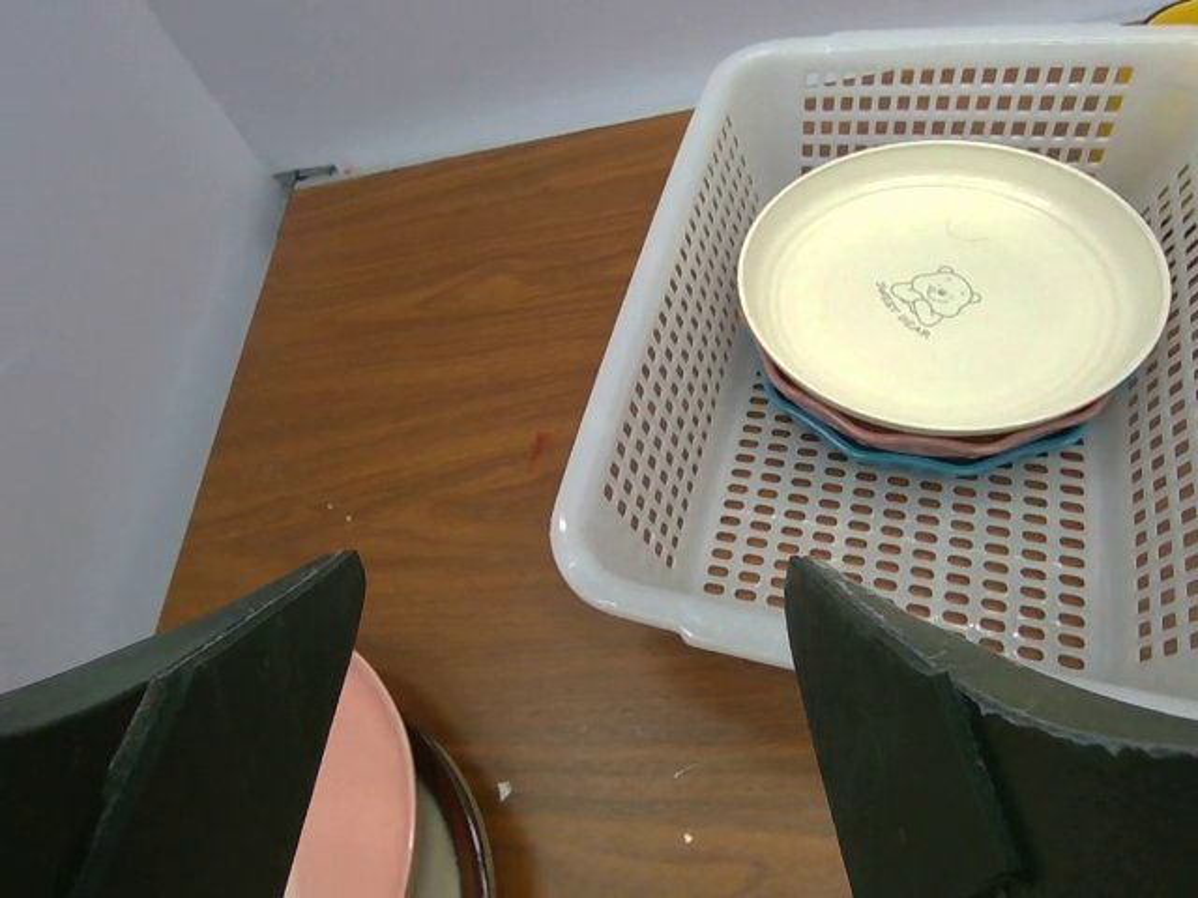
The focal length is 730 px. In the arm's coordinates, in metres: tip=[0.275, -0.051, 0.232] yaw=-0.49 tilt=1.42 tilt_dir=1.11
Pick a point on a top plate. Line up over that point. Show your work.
Top plate: at (955, 289)
Spot straight below the gripper: (696, 768)
Gap right in the picture ≈ 0.157 m
Gap up in the picture ≈ 0.216 m
Picture right, in the arm's axes = (cos(yaw), sin(yaw)) = (cos(-0.49), sin(-0.49)) = (0.882, -0.471)
Picture up, in the arm's axes = (-sin(yaw), cos(yaw)) = (0.471, 0.882)
Move = gap right · picture right + gap up · picture up = 0.157 · (0.882, -0.471) + 0.216 · (0.471, 0.882) = (0.240, 0.117) m
Target = tip + move = (0.275, -0.051) + (0.240, 0.117) = (0.515, 0.066) m
Length of the move = √(0.240² + 0.117²) = 0.267 m
Already lined up (within 0.02 m)? 0.267 ≥ 0.02, so no
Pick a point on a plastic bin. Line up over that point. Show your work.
Plastic bin: at (1058, 560)
Spot straight below the gripper: (696, 768)
Gap right in the picture ≈ 0.174 m
Gap up in the picture ≈ 0.079 m
Picture right, in the arm's axes = (cos(yaw), sin(yaw)) = (cos(-0.49), sin(-0.49)) = (0.882, -0.471)
Picture up, in the arm's axes = (-sin(yaw), cos(yaw)) = (0.471, 0.882)
Move = gap right · picture right + gap up · picture up = 0.174 · (0.882, -0.471) + 0.079 · (0.471, 0.882) = (0.191, -0.012) m
Target = tip + move = (0.275, -0.051) + (0.191, -0.012) = (0.466, -0.063) m
Length of the move = √(0.191² + (-0.012)²) = 0.191 m
Already lined up (within 0.02 m)? 0.191 ≥ 0.02, so no
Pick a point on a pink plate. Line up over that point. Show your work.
Pink plate: at (356, 850)
Spot straight below the gripper: (696, 768)
Gap right in the picture ≈ -0.135 m
Gap up in the picture ≈ -0.034 m
Picture right, in the arm's axes = (cos(yaw), sin(yaw)) = (cos(-0.49), sin(-0.49)) = (0.882, -0.471)
Picture up, in the arm's axes = (-sin(yaw), cos(yaw)) = (0.471, 0.882)
Move = gap right · picture right + gap up · picture up = -0.135 · (0.882, -0.471) + (-0.034) · (0.471, 0.882) = (-0.135, 0.034) m
Target = tip + move = (0.275, -0.051) + (-0.135, 0.034) = (0.140, -0.017) m
Length of the move = √((-0.135)² + 0.034²) = 0.139 m
Already lined up (within 0.02 m)? 0.139 ≥ 0.02, so no
